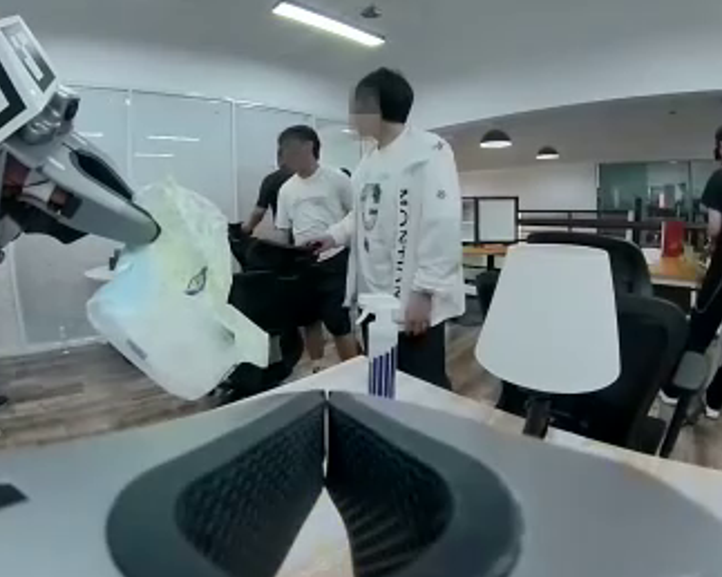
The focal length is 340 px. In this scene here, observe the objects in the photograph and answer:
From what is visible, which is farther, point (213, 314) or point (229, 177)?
point (229, 177)

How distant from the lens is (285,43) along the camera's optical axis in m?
3.309

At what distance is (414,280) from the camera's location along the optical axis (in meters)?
1.093

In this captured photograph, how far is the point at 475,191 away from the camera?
6249mm

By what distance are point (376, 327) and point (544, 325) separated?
1.108 feet

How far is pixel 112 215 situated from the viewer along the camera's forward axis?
20.3 cm

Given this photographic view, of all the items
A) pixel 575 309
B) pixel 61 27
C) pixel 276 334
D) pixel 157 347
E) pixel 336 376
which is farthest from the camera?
pixel 61 27

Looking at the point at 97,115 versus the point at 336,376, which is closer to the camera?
the point at 336,376

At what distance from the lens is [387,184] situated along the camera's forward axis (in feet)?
3.679

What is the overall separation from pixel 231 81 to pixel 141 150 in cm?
124.4

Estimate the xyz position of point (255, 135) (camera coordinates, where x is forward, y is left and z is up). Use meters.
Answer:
(3.349, 1.155, 1.671)

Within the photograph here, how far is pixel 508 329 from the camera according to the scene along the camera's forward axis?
1.491 feet

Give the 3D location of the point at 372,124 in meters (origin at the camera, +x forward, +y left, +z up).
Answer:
(1.135, -0.047, 0.595)

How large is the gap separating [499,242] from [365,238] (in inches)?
84.44

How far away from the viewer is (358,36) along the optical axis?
2.571 m

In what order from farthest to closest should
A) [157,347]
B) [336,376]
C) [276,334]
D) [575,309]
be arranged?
[276,334] → [336,376] → [575,309] → [157,347]

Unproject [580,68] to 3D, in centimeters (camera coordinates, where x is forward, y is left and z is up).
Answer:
(251.7, -215.4, 200.1)

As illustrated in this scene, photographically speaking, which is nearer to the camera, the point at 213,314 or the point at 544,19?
the point at 213,314

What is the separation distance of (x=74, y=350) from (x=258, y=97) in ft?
10.410

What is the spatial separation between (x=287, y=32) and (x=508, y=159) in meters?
4.558

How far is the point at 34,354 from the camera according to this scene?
2190 millimetres

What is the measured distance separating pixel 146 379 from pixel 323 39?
13.729ft

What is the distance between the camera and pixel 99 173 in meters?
0.219
